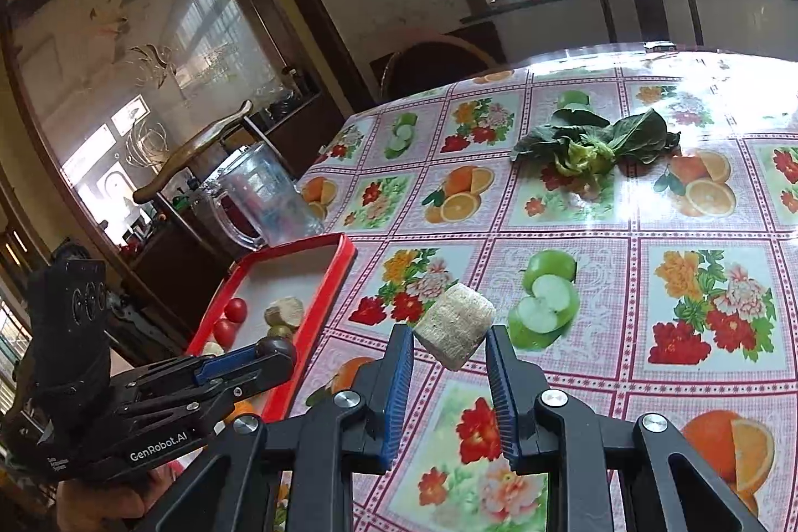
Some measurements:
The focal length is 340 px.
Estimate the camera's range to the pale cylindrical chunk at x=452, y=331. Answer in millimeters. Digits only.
119
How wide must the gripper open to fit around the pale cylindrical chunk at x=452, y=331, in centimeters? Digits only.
2.8
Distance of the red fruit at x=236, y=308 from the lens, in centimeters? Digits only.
35.8
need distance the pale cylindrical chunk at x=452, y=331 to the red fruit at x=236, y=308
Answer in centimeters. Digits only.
35.5
